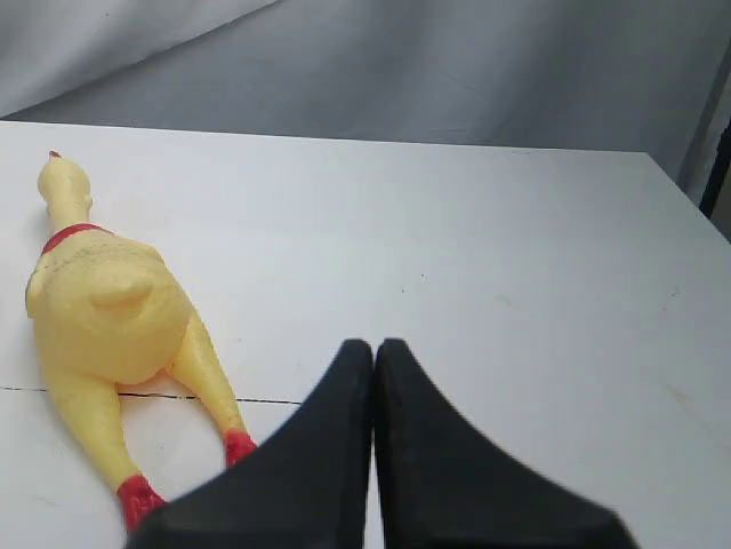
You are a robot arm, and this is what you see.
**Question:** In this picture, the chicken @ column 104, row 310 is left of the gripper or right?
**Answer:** left

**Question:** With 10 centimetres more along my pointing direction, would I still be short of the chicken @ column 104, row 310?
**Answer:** yes

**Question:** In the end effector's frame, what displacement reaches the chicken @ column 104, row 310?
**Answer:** left: 13.6 centimetres, down: 5.9 centimetres, forward: 16.8 centimetres

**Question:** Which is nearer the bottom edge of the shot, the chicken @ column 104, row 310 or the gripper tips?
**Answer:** the gripper tips

